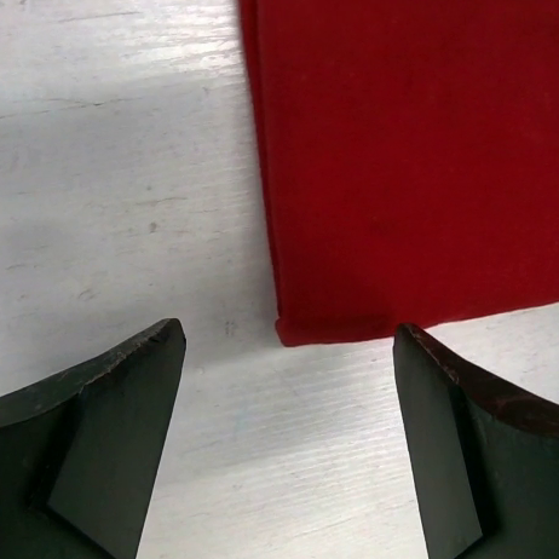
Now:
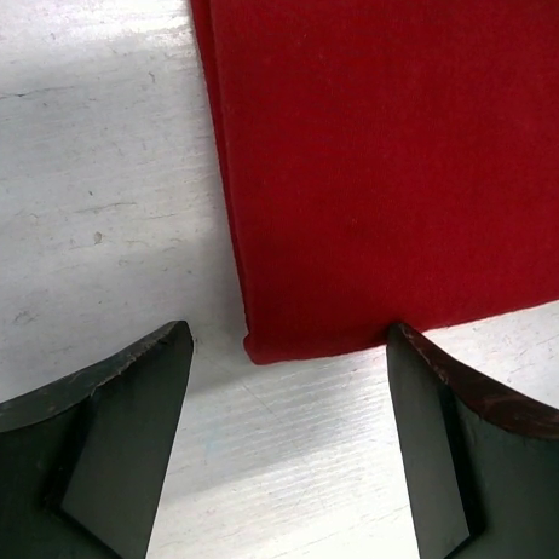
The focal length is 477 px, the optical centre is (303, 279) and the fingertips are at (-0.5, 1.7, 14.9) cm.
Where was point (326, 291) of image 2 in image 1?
[351, 283]
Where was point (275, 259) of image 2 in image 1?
[305, 252]
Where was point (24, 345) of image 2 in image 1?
[86, 319]
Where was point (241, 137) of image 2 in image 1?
[279, 143]
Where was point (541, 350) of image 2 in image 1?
[554, 352]
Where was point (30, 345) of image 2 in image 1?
[91, 319]
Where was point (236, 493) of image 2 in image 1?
[262, 470]
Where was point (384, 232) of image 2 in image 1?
[403, 232]
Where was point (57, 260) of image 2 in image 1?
[118, 246]
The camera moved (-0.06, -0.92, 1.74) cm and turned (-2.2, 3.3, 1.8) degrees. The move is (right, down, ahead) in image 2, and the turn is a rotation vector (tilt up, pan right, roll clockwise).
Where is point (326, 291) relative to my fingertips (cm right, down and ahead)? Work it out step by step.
In image 1: (351, 283)
Lens distortion: small
Without the rotation = (351, 283) rotated by (2.2, -3.3, -1.8) degrees = (323, 264)
Disparity in y = 264 - 291 = -27 px
Pixels from centre = 264 - 279 = -15 px
Depth = (focal length * move down - pixels from centre * move ahead) / disparity = (477 * (-0.92) - (-15) * 1.74) / (-27) = (-438.84 - (-26.1)) / (-27) = -412.74 / (-27) = 15.3 cm
Right of the camera = (x - centre x) * depth / focal length = (326 - 303) * 15.3 / 477 = 0.7 cm
Down from the camera = (y - centre y) * depth / focal length = (291 - 279) * 15.3 / 477 = 0.4 cm
Offset = (right, down, depth) - fingertips = (0.7, 0.4, 15.3) - (-0.5, 1.7, 14.9) = (1.2, -1.3, 0.4) cm
If I closed now, would that point be between the fingertips? maybe
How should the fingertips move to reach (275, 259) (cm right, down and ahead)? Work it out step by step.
In image 1: (305, 252)
Lens distortion: small
Without the rotation = (305, 252) rotated by (2.2, -3.3, -1.8) degrees = (276, 234)
Disparity in y = 234 - 259 = -25 px
Pixels from centre = 234 - 279 = -45 px
Depth = (focal length * move down - pixels from centre * move ahead) / disparity = (477 * (-0.92) - (-45) * 1.74) / (-25) = (-438.84 - (-78.3)) / (-25) = -360.54 / (-25) = 14.4 cm
Right of the camera = (x - centre x) * depth / focal length = (275 - 303) * 14.4 / 477 = -0.8 cm
Down from the camera = (y - centre y) * depth / focal length = (259 - 279) * 14.4 / 477 = -0.6 cm
Offset = (right, down, depth) - fingertips = (-0.8, -0.6, 14.4) - (-0.5, 1.7, 14.9) = (-0.3, -2.3, -0.5) cm
If I closed now, would that point be between the fingertips? no
